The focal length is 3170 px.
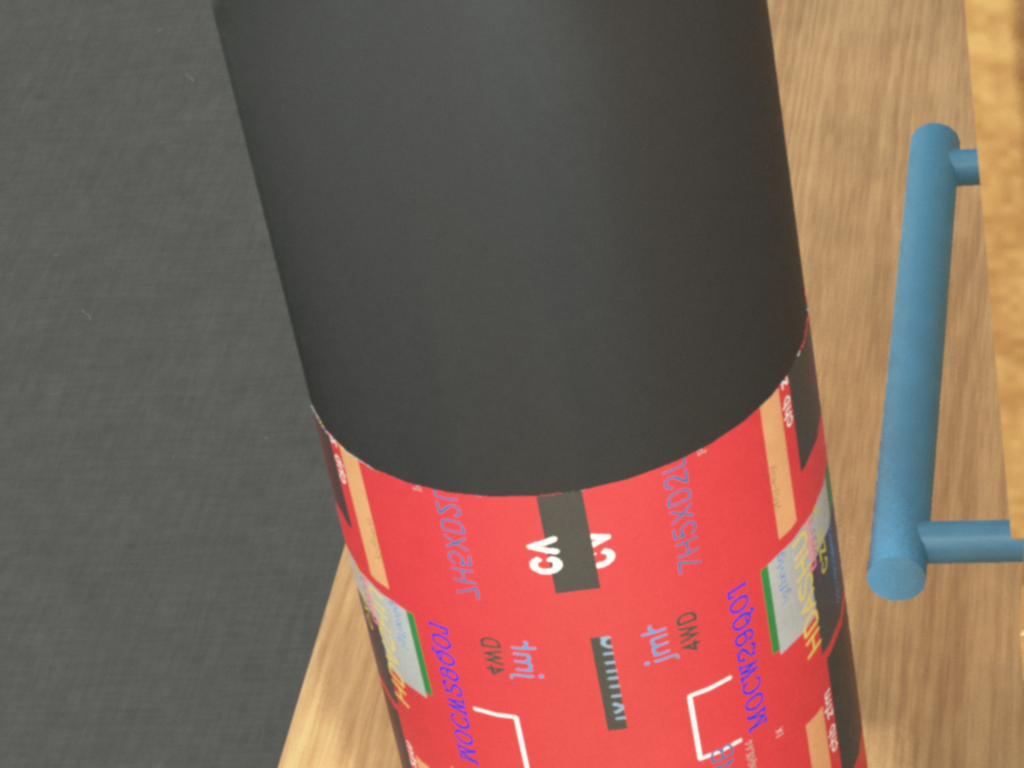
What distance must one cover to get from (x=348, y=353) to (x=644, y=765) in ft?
0.312

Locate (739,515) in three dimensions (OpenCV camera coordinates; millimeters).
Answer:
(38, 22, 532)

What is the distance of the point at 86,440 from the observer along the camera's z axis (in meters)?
2.236

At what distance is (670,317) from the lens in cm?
50.2

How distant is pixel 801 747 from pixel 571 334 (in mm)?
111

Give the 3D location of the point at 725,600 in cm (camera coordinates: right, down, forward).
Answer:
(3.6, 3.7, 53.9)

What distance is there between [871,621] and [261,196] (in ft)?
0.798

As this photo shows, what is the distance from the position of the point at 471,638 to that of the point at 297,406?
169.4 cm

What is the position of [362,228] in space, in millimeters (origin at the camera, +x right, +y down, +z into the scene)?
(-23, -24, 492)

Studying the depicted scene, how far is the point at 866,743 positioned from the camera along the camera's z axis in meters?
0.680

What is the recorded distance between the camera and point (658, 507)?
0.521 m

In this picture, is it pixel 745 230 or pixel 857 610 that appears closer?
pixel 745 230

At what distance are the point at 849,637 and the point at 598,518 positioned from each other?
0.282 feet

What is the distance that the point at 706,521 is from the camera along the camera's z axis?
527 mm

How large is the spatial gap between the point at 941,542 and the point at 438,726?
0.100m

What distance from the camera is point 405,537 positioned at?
0.534 metres

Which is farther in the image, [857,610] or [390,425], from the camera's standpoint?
[857,610]

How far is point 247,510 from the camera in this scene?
2.143m

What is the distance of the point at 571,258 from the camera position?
489 millimetres

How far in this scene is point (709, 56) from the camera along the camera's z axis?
48.5 centimetres

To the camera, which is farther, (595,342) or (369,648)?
(369,648)
